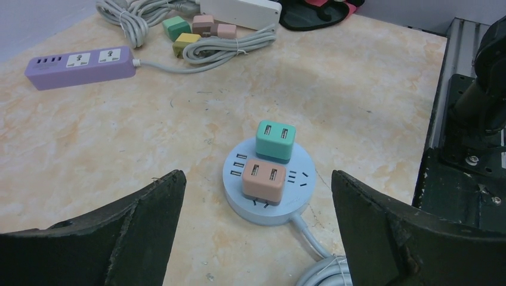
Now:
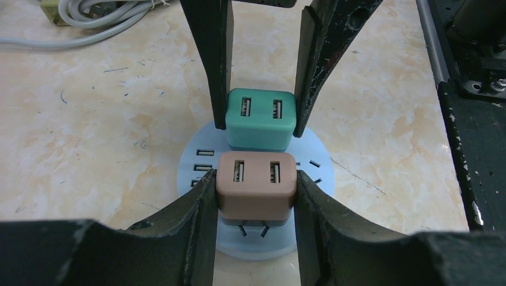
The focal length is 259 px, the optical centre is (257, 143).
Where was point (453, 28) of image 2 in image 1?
[453, 109]
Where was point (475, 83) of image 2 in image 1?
[452, 154]
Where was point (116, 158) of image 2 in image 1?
[192, 146]
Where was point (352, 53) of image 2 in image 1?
[366, 112]
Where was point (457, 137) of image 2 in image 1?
[422, 190]
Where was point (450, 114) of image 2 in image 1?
[425, 172]
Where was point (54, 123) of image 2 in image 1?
[164, 117]
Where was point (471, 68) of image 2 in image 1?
[456, 142]
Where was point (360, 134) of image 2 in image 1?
[349, 169]
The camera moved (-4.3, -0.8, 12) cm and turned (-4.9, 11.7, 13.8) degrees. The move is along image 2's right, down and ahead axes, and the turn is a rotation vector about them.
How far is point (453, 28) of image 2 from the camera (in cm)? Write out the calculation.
In image 1: (453, 109)
Lens distortion: small
Corrected for the turn = (453, 109) rotated by (4.9, -11.7, -13.8) degrees = (369, 56)
Disparity in x = 369 − 453 = -84 px
Pixels from centre = 369 − 257 = 112 px
Depth = (focal length × move right − pixels from centre × move ahead) / disparity = (259 × (-4.3) − 112 × 12) / (-84) = (-1113.7 − 1344) / (-84) = -2457.7 / (-84) = 29.3 cm
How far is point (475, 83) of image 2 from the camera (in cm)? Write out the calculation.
In image 1: (452, 154)
Lens distortion: small
Corrected for the turn = (452, 154) rotated by (4.9, -11.7, -13.8) degrees = (376, 96)
Disparity in x = 376 − 475 = -99 px
Pixels from centre = 376 − 257 = 119 px
Depth = (focal length × move right − pixels from centre × move ahead) / disparity = (259 × (-4.3) − 119 × 12) / (-99) = (-1113.7 − 1428) / (-99) = -2541.7 / (-99) = 25.7 cm
